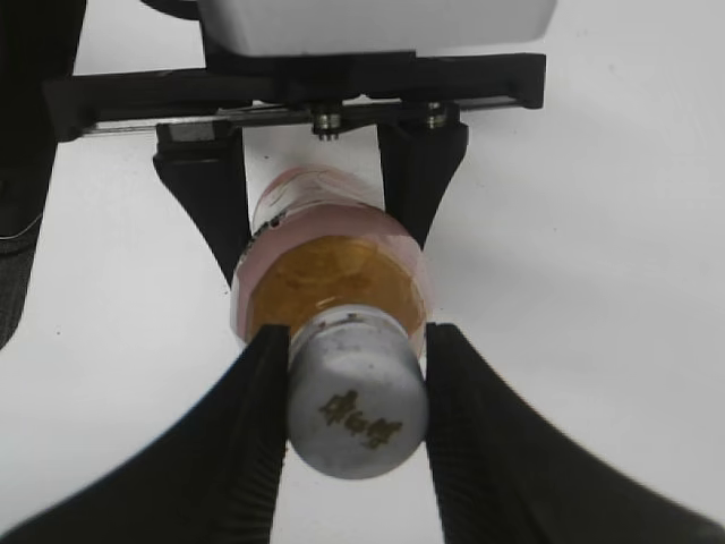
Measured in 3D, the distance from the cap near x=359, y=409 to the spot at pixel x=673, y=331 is thirty-four centimetres.
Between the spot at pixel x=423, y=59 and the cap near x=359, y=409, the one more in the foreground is the cap near x=359, y=409.
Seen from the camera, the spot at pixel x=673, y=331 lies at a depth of thirty-seven centimetres.
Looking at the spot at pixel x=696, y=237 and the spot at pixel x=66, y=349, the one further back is the spot at pixel x=696, y=237.
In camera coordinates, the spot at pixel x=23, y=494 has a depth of thirty-two centimetres.
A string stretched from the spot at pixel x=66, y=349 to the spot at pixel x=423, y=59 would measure twenty-six centimetres.
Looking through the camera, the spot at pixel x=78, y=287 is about thirty-one centimetres away.
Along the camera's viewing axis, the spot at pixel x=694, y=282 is thirty-seven centimetres out.
